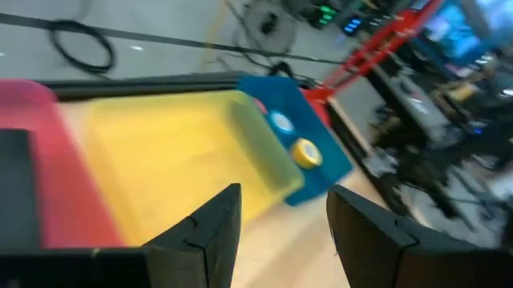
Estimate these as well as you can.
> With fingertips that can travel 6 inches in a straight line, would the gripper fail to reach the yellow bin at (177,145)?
yes
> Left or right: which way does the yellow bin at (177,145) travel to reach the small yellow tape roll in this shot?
right
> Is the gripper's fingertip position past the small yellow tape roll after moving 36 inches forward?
yes
